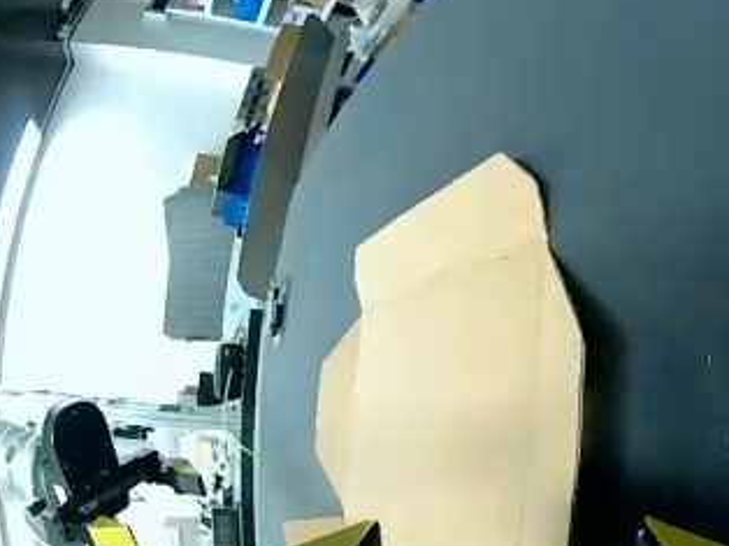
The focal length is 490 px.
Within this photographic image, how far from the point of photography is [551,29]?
18.9 centimetres

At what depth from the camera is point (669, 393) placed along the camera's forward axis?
10.0cm

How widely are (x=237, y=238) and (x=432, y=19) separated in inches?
104.72

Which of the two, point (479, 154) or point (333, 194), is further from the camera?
point (333, 194)

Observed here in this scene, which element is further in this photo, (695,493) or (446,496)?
(446,496)

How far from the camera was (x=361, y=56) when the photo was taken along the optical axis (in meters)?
2.729

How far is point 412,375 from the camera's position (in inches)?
9.61

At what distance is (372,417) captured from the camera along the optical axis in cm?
28.8

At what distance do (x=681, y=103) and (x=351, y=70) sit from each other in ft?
9.576

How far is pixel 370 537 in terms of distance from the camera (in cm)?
9.9

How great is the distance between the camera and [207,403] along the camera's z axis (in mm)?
2039

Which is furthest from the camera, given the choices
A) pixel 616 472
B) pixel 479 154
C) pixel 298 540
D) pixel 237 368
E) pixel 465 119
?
pixel 237 368

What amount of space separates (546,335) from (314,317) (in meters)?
0.357

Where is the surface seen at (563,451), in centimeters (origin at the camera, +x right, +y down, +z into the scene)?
(5.6, 5.1, 12.6)

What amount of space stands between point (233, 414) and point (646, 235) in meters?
1.452

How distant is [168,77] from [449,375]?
3.887 metres

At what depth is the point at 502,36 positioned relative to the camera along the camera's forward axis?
0.232m

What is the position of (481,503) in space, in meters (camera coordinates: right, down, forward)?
(0.041, 0.086, 0.166)

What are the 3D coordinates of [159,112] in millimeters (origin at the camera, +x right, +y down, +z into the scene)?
(-1609, -1219, 3338)

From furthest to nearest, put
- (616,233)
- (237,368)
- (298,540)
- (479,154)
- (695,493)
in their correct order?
1. (237,368)
2. (298,540)
3. (479,154)
4. (616,233)
5. (695,493)

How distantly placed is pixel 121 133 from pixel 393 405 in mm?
3725

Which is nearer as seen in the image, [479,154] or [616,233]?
[616,233]

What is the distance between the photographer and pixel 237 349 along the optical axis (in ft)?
4.802
